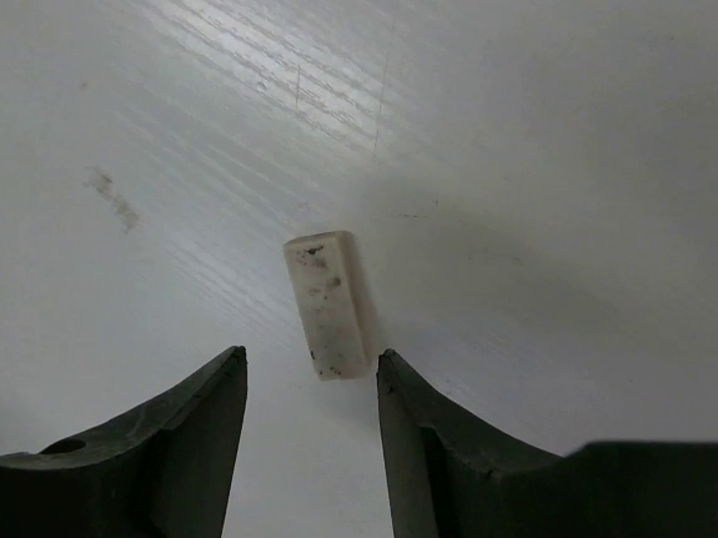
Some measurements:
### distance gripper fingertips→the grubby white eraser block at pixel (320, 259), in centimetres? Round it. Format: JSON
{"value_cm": 4}

